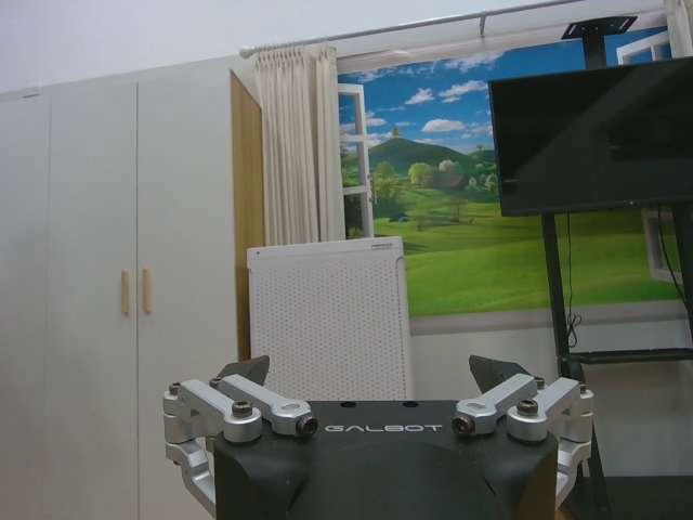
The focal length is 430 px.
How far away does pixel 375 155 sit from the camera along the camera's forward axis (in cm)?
200.9

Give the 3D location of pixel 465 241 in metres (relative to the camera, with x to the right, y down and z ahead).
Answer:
(0.527, -0.110, 1.917)

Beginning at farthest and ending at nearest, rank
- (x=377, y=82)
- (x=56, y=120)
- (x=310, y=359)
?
(x=377, y=82) → (x=56, y=120) → (x=310, y=359)

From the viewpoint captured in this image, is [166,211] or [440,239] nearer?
[166,211]

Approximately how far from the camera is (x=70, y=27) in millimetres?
2310

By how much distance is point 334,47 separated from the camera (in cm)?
203.4

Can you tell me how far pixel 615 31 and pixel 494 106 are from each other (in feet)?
2.44

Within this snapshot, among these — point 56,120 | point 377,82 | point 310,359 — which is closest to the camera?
point 310,359

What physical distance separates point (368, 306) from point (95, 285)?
1.04 meters

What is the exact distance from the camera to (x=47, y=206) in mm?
1666

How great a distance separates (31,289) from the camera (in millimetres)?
1645

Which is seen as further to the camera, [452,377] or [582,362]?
[452,377]

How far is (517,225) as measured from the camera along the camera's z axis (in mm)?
1887

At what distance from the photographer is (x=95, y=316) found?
1595mm

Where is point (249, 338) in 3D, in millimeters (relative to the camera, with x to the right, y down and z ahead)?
(-361, 269, 1571)

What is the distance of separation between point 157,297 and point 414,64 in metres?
1.54

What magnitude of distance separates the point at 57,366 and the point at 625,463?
7.485ft

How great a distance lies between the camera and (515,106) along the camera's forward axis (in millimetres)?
1685

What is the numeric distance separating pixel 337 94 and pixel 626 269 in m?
1.50

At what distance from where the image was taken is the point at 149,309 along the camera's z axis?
5.146 ft

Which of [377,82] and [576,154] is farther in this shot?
[377,82]

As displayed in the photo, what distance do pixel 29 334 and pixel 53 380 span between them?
0.21 meters

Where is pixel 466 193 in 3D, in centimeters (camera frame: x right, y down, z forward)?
(53.6, -32.7, 193.1)
